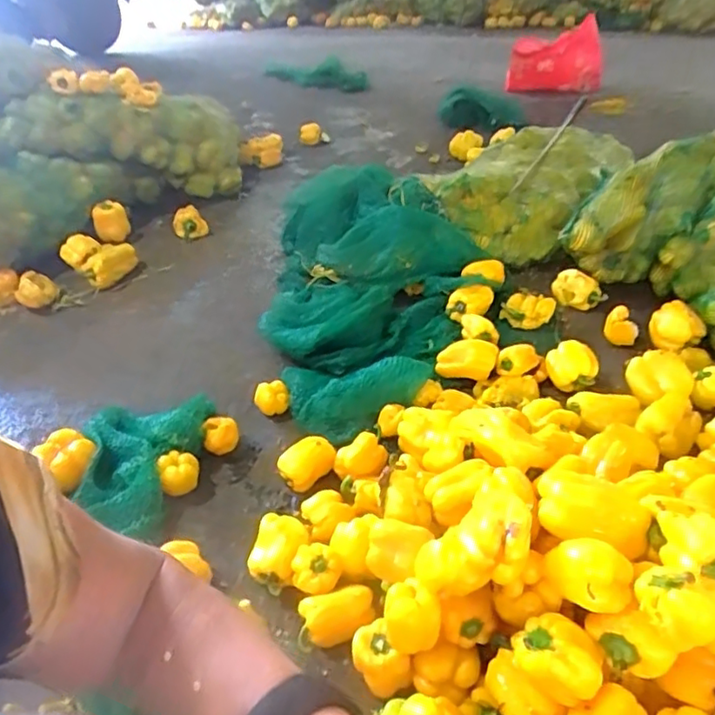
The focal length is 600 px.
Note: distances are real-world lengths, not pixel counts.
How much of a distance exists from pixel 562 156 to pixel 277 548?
149.7 cm

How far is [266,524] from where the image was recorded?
860mm

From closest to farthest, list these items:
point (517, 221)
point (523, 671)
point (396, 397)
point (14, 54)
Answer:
1. point (523, 671)
2. point (396, 397)
3. point (517, 221)
4. point (14, 54)

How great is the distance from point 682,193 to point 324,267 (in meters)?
0.78

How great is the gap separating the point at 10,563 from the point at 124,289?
1.45 metres

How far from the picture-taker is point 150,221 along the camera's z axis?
1776mm

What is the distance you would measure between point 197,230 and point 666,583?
1.49 m

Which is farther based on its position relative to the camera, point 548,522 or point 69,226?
point 69,226

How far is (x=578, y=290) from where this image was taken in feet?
4.47

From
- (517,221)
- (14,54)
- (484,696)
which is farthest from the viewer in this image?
(14,54)

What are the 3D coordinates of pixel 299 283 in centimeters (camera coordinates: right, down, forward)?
(-13.9, -17.7, 145.4)

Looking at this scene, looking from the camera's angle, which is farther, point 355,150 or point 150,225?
point 355,150

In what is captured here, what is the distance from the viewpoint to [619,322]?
1.24m

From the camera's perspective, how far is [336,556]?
81.8cm

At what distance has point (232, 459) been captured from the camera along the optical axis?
3.415ft

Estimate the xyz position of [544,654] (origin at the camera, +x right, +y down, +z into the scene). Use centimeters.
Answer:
(18.8, 29.9, 60.7)

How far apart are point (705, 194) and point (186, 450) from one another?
1115mm

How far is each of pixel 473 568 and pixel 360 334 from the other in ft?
2.29

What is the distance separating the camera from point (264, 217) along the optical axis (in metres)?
1.82

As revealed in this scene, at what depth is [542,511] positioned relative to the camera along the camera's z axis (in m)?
0.72

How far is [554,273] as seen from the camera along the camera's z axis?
1.45 metres

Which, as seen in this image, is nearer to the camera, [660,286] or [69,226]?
[660,286]

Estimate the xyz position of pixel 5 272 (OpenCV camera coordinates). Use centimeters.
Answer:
(-82.9, -20.0, 142.3)
